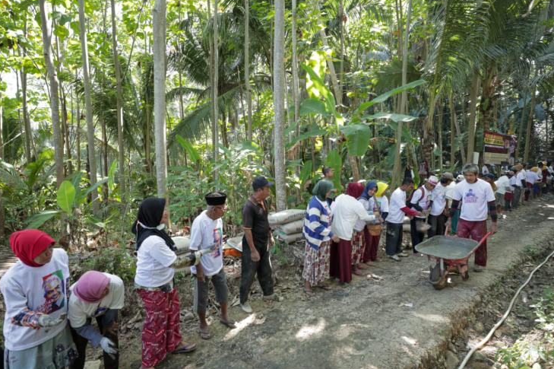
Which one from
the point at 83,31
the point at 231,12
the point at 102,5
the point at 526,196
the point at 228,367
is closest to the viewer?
the point at 228,367

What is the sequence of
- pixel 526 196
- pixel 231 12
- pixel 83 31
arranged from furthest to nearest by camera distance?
1. pixel 526 196
2. pixel 231 12
3. pixel 83 31

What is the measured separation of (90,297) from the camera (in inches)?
110

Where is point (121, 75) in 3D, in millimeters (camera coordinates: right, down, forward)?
(-4516, -3171, 10198)

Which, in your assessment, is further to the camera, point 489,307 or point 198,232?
point 489,307

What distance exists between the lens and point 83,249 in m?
5.25

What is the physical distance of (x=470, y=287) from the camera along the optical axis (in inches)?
197

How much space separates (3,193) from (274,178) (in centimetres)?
432

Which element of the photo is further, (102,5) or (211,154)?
(211,154)

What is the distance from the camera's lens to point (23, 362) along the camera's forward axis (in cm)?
253

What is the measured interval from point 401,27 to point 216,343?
27.9 ft

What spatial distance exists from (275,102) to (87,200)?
433 centimetres

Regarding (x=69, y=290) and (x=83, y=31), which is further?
(x=83, y=31)

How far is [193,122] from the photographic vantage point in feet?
38.2

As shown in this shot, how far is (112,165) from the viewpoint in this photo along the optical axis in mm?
5251

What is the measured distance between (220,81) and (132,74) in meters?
4.95

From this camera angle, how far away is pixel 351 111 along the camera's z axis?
940cm

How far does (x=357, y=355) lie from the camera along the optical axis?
3.37 metres

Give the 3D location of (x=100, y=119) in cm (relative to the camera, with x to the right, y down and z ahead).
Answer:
(-579, -212, 1151)

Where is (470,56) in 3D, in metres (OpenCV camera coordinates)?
(4.25, -2.81, 7.47)

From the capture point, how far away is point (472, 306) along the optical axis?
448cm

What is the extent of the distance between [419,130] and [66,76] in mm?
15057

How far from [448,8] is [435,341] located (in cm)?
665
